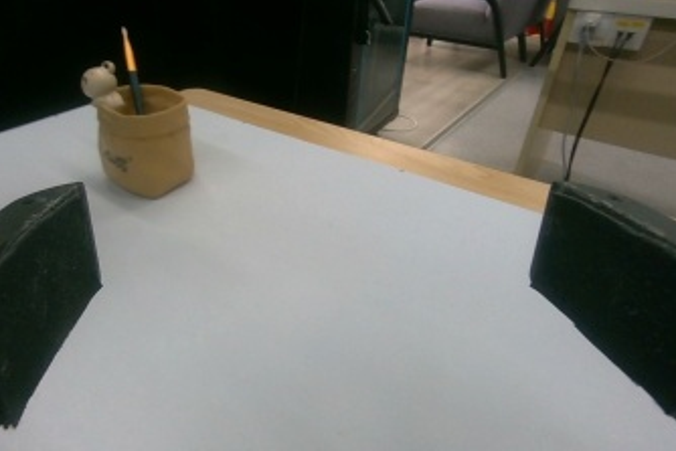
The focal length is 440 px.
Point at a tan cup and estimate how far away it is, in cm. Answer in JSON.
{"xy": [144, 142], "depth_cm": 35.1}
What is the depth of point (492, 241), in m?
0.332
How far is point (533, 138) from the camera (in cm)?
147.5
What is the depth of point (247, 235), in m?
0.339
